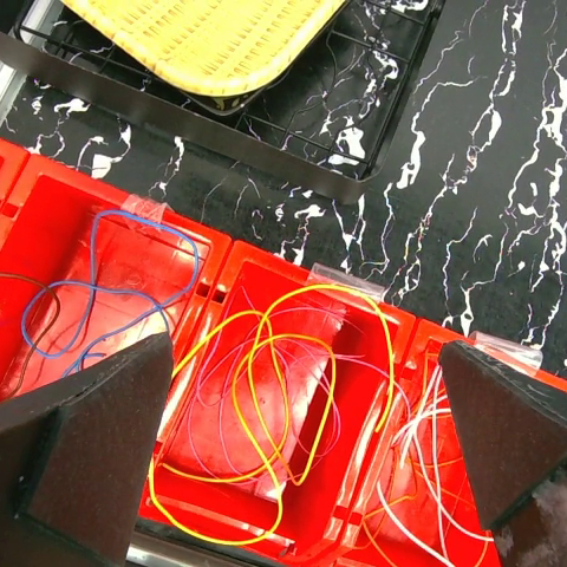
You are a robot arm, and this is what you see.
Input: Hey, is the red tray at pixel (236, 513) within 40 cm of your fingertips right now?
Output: yes
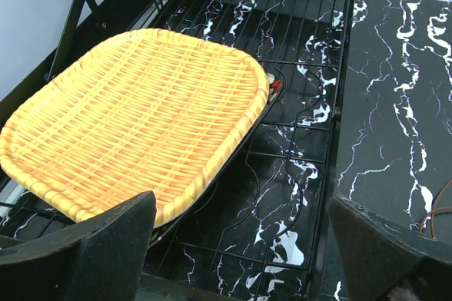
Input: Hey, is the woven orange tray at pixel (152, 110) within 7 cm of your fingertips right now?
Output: no
